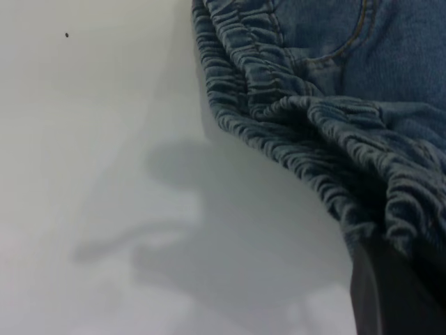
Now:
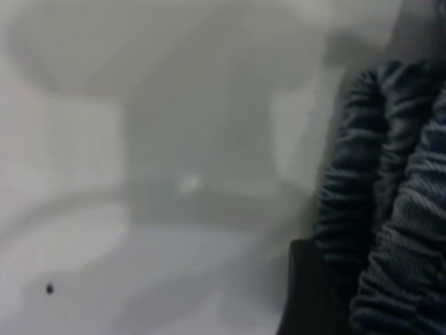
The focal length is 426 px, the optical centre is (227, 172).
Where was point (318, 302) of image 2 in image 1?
on the gripper
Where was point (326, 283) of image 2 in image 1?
on the gripper
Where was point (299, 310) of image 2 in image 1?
on the gripper
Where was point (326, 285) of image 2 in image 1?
on the gripper
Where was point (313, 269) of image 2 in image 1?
on the gripper
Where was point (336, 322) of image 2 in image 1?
on the gripper
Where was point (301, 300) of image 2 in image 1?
on the gripper
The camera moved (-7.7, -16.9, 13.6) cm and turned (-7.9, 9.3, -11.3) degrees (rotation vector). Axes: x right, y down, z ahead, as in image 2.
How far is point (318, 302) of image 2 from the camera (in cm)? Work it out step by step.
Match in image 1: it moves with the camera, so can't triangulate
Estimated depth ≈ 9.1 cm
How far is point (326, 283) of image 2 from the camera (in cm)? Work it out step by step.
Match in image 1: it moves with the camera, so can't triangulate
Estimated depth ≈ 10.1 cm
